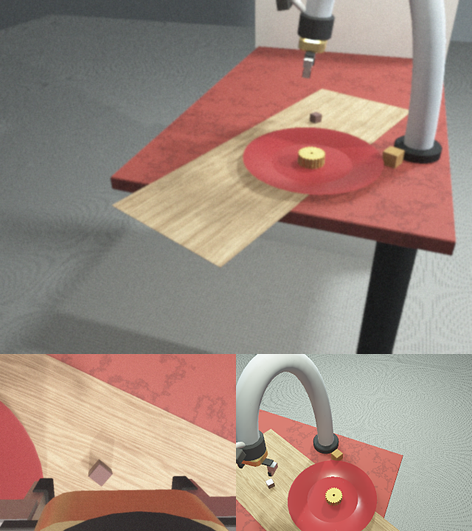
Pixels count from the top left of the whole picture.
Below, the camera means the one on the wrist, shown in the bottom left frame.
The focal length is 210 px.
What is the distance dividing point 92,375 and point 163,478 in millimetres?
150

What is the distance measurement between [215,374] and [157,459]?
116mm

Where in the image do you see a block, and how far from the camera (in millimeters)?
(100, 472), 233 millimeters

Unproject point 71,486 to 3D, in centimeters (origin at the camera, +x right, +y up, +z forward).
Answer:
(-5.7, -5.5, 25.3)

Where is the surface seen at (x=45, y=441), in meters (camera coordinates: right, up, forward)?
(-0.086, 0.001, 0.240)

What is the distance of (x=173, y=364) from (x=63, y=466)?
173mm

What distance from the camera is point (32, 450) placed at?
0.224 metres

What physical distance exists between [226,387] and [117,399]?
12.6 centimetres

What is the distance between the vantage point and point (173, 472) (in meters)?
0.265

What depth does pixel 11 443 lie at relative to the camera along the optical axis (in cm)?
22.4

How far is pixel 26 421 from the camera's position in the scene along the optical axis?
0.765 feet

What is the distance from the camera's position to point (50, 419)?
0.774ft

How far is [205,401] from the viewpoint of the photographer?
0.254 m

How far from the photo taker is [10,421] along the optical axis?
217 millimetres

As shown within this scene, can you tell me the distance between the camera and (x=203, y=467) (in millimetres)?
268
